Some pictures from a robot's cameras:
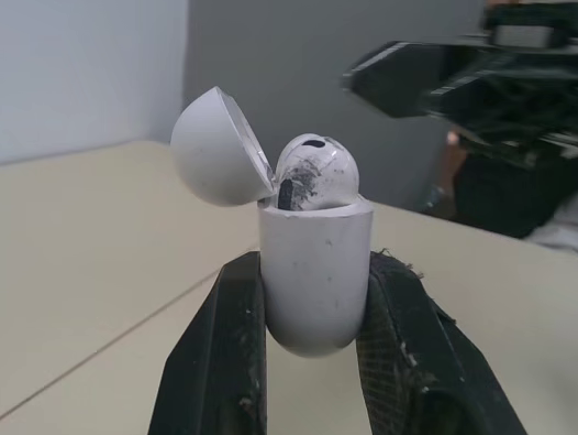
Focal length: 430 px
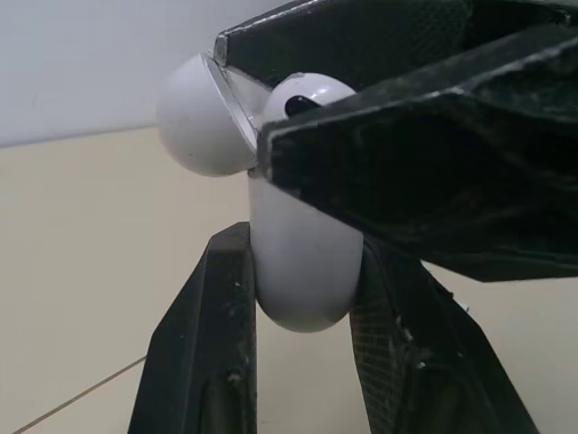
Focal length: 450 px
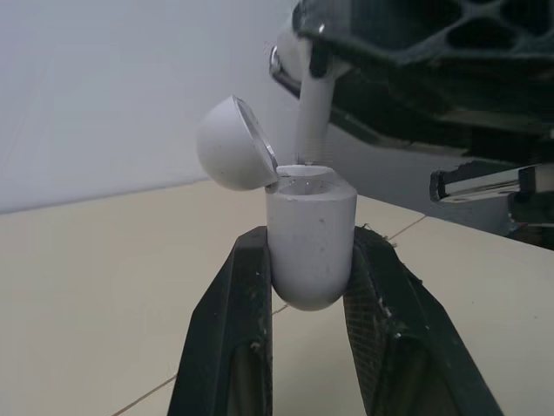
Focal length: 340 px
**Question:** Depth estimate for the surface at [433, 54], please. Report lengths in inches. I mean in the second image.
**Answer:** 2.9 in

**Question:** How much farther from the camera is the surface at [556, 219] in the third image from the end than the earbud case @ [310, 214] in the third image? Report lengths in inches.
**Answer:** 35.4 in

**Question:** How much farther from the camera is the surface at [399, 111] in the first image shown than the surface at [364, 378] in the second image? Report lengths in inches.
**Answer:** 3.2 in

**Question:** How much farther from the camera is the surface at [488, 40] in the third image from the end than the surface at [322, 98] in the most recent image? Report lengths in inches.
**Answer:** 3.9 in

